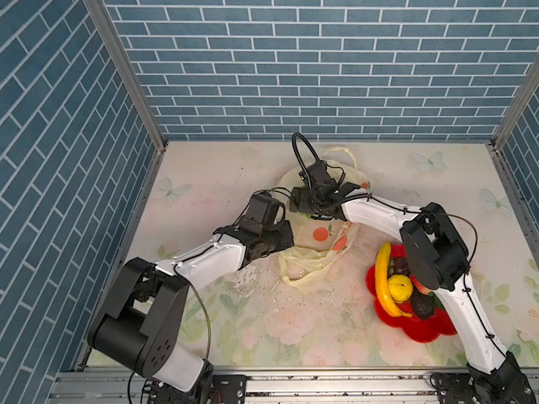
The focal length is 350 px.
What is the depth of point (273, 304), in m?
0.88
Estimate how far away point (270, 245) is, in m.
0.79
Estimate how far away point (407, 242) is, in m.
0.59
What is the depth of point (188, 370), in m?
0.61
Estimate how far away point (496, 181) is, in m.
1.15
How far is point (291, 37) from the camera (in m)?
0.97
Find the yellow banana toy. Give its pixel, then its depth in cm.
(382, 262), 87.2 cm
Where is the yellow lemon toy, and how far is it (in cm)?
(400, 287), 84.4 cm
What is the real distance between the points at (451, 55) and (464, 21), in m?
0.10
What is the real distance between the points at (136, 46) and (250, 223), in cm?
64.5
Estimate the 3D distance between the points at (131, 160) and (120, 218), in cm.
17.6
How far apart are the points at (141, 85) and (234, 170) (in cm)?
38.3
